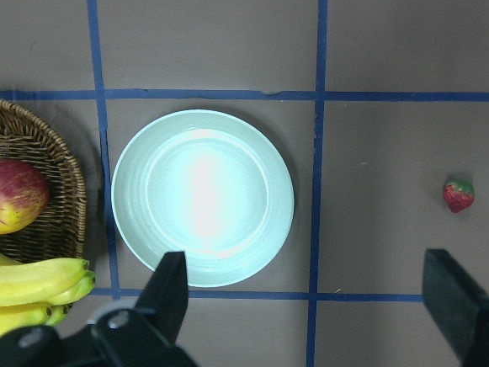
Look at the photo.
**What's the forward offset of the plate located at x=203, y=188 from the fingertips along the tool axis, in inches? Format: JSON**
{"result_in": 10.8}

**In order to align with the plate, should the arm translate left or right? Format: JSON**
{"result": "left"}

